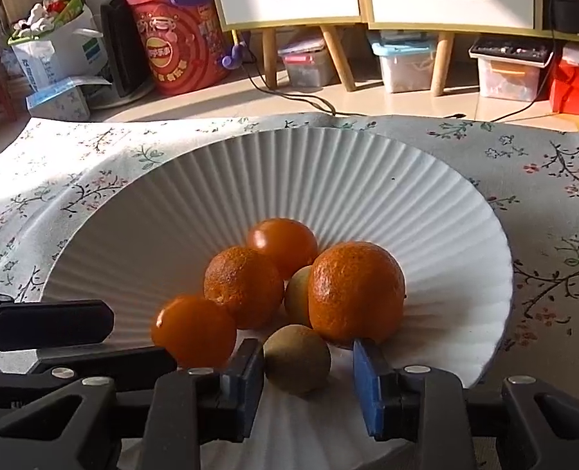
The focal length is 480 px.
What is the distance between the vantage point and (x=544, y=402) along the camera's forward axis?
0.260 ft

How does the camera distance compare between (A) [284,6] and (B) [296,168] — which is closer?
(B) [296,168]

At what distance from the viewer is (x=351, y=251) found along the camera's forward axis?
0.567 ft

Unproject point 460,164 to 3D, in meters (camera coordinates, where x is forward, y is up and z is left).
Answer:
(0.281, 0.044, -0.105)

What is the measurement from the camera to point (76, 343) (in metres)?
0.17

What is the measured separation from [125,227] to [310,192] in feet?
0.33

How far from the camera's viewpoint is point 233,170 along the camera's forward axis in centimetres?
26.8

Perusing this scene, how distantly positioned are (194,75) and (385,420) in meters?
1.36

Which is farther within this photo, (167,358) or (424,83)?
(424,83)

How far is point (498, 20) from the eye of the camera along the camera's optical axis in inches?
33.72

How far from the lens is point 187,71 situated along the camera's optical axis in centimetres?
131.1

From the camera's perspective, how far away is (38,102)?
128.9cm

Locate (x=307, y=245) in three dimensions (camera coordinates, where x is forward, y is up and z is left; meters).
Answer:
(0.219, -0.005, -0.008)

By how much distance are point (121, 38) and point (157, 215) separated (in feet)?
4.01

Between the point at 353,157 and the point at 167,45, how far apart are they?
1185mm

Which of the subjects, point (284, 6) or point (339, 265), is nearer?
point (339, 265)

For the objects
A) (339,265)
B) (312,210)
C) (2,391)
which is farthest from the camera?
(312,210)

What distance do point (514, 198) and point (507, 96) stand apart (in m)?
0.88

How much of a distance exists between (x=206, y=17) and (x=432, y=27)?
657mm

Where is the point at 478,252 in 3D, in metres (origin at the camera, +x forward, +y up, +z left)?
(0.187, -0.007, -0.078)

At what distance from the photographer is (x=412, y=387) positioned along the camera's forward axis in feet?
0.33

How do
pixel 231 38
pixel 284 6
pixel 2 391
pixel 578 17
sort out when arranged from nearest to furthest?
1. pixel 2 391
2. pixel 578 17
3. pixel 284 6
4. pixel 231 38

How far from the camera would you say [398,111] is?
1030 mm
